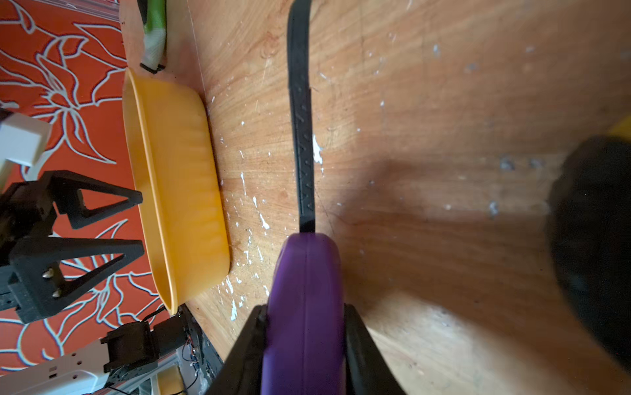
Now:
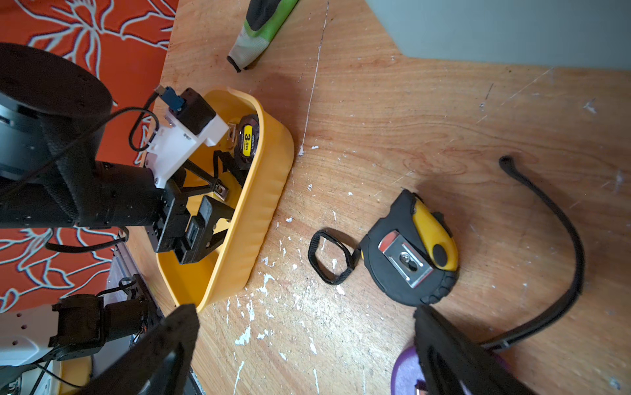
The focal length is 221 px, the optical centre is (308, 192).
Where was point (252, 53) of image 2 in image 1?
[156, 48]
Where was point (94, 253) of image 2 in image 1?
[149, 291]
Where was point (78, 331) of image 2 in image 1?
[128, 354]
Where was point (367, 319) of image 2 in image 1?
hidden
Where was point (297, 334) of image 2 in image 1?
[257, 288]
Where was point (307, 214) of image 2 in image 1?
[228, 168]
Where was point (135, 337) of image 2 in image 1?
[187, 346]
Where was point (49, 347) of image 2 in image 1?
[106, 372]
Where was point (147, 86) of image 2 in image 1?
hidden
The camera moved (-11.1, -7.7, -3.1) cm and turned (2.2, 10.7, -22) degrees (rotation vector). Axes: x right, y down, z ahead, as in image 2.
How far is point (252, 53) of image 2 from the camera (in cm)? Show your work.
Match in image 1: (156, 48)
Lens distortion: small, but non-square pixels can throw off triangulation
Depth: about 33.2 cm
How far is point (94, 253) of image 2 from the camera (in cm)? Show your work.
Match in image 1: (149, 291)
Lens distortion: small, but non-square pixels can throw off triangulation
Depth: about 63.1 cm
